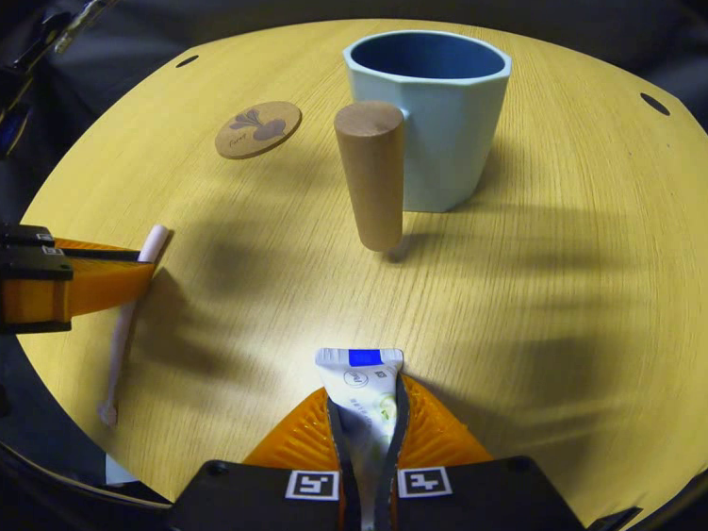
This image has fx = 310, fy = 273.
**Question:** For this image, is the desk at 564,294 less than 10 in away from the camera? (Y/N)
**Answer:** Y

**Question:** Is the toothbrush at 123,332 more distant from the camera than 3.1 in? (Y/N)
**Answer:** Y

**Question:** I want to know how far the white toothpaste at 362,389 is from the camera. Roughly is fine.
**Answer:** Roughly 5 in

